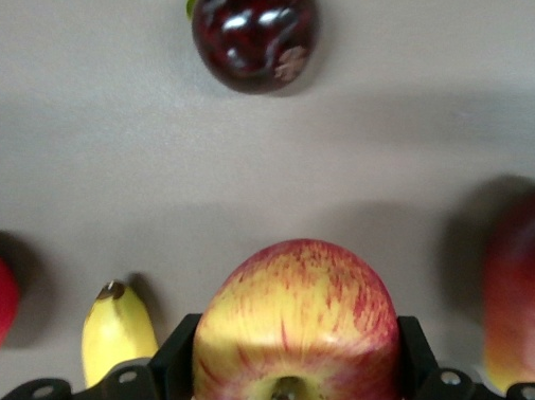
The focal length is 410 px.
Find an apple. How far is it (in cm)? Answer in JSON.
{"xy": [298, 348], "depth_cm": 11.4}
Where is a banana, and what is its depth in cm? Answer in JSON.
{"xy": [119, 335], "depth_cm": 22.6}
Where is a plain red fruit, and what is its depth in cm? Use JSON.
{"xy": [1, 293], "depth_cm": 22.5}
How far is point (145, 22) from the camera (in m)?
0.225
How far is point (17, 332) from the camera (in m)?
0.262
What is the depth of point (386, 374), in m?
0.121
